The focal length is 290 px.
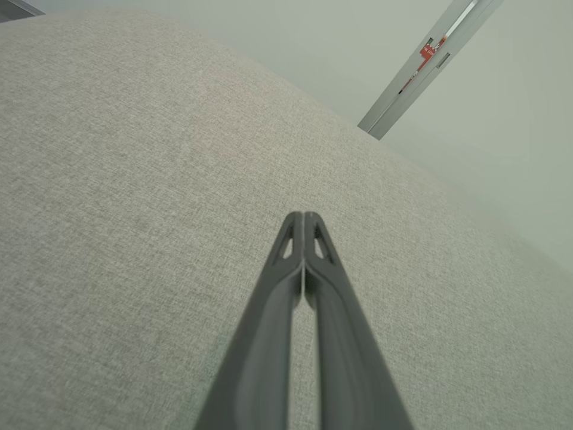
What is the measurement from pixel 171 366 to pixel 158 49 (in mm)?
304

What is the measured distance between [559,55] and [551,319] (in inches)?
22.22

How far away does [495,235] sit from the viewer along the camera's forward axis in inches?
15.73

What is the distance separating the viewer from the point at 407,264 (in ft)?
0.825

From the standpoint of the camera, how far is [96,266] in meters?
0.144

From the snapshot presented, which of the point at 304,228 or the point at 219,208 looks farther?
the point at 219,208

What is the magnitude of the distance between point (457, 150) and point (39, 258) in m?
0.825

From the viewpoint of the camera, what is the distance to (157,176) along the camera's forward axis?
0.623 feet

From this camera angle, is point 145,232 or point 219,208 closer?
point 145,232

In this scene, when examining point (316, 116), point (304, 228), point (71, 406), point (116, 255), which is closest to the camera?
point (304, 228)

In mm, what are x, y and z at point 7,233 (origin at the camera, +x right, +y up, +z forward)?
(-131, -9, 134)

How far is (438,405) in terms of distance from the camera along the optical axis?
18.6cm

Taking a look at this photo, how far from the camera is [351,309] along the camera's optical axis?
0.219ft

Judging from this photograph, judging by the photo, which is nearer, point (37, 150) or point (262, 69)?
point (37, 150)

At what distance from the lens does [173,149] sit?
0.690 feet

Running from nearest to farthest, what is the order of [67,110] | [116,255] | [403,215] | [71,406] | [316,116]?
[71,406] → [116,255] → [67,110] → [403,215] → [316,116]

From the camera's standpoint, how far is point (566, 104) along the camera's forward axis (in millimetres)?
592

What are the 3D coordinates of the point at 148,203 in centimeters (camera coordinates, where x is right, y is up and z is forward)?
(-8.3, 0.7, 17.6)

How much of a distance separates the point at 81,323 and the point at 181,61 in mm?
270

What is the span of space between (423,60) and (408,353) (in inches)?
25.16

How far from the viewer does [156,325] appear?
0.466ft

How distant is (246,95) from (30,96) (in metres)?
0.185

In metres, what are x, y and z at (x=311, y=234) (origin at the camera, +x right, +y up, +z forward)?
(0.008, -0.006, 0.090)
